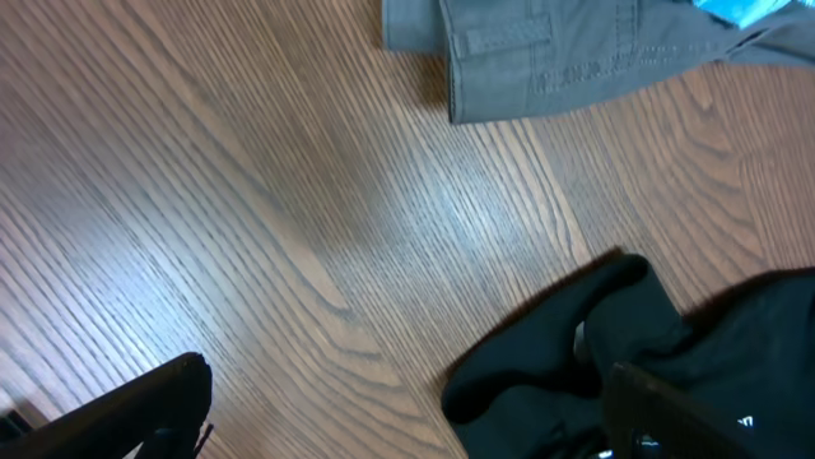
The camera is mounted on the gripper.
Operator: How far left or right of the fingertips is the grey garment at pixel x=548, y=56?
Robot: Maybe 0.065 m to the right.
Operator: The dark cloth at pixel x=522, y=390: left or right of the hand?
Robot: I'd say right.
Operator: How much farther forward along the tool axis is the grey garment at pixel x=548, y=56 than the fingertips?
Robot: Approximately 0.138 m.
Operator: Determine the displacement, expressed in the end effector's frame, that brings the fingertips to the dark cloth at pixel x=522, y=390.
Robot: Shift 0.077 m to the right, 0.149 m down and 0.133 m forward.
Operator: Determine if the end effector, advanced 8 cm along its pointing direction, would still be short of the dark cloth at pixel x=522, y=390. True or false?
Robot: true
